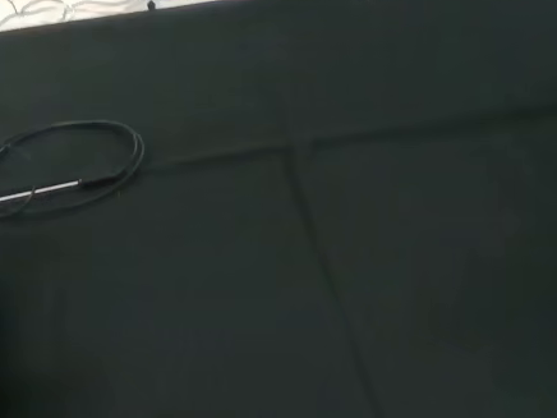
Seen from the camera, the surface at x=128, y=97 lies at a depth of 32 in.
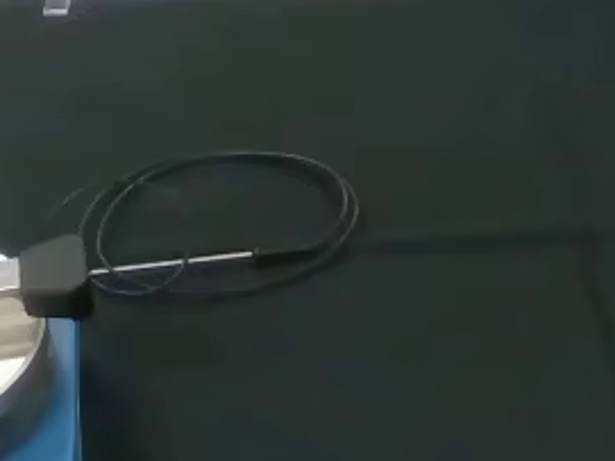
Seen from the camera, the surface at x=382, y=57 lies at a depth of 38 in.
